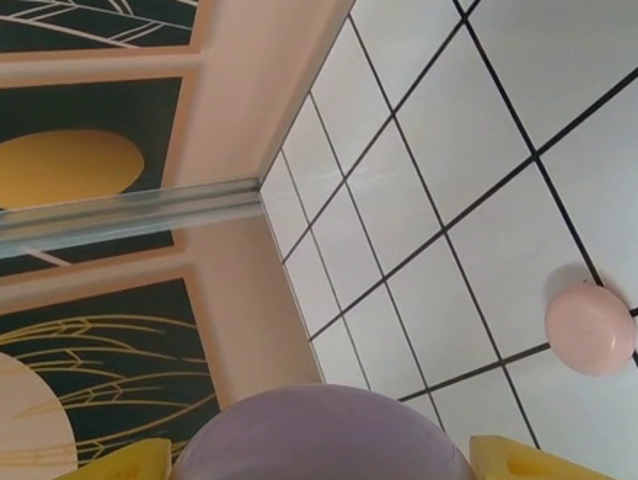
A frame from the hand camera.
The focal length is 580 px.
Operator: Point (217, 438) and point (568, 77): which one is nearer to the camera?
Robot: point (217, 438)
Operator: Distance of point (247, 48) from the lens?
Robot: 534 millimeters
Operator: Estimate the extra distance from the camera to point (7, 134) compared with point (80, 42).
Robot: 71 millimeters
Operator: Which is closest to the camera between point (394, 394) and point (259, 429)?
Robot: point (259, 429)
